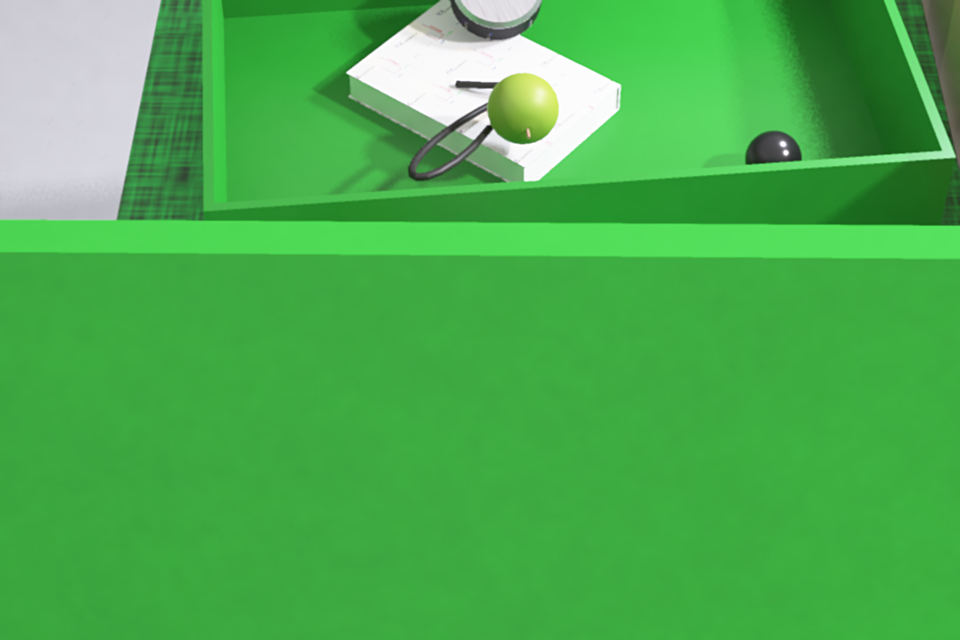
Between the spot at (132, 111) and the book at (434, 102), the nearer to the camera turns out to be the book at (434, 102).
For the spot at (572, 204) versus the spot at (518, 32), closer to the camera is the spot at (572, 204).
Measured from the camera, the spot at (247, 195) is 1.73 metres away.
The book at (434, 102) lies at a distance from the spot at (247, 195) of about 0.19 metres.
The spot at (823, 58) sits 1.86 metres from the camera.
The actual distance between the spot at (813, 0) and the spot at (810, 84) is close to 0.13 metres.
Along the camera's viewing axis, the spot at (813, 0) is 1.92 metres out.
From the viewpoint of this photo, the spot at (810, 84) is 1.83 metres away.
